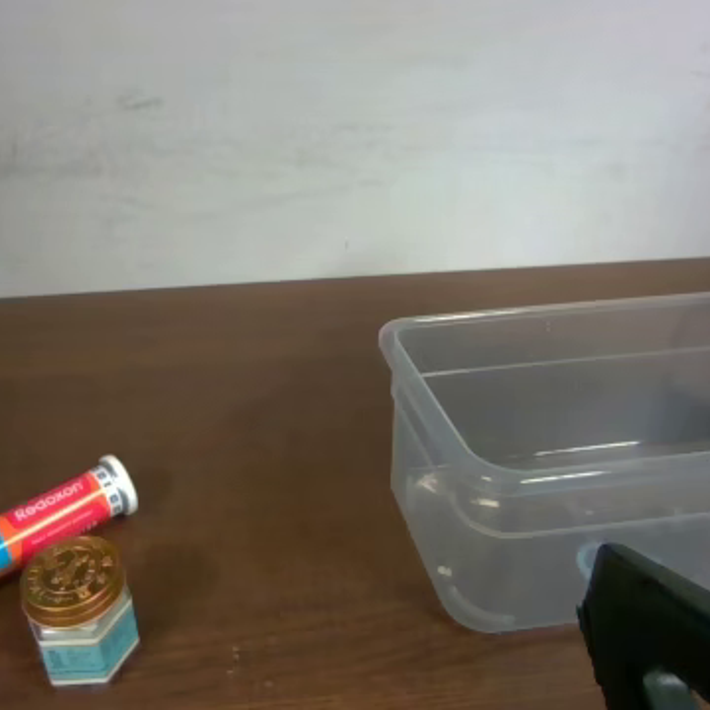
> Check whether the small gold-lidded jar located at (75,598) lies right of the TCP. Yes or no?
No
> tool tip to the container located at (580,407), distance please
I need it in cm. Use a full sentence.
Measured from the fingertips, the container located at (580,407) is 32.6 cm away.
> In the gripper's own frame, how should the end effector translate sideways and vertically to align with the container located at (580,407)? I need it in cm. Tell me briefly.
Shift 17.3 cm to the right and 11.7 cm down.
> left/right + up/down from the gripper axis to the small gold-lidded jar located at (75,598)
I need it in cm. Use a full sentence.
It's 7.8 cm to the left and 11.7 cm down in the gripper's frame.
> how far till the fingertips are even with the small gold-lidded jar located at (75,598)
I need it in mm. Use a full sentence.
The axial distance from the jaws to the small gold-lidded jar located at (75,598) is 106 mm.
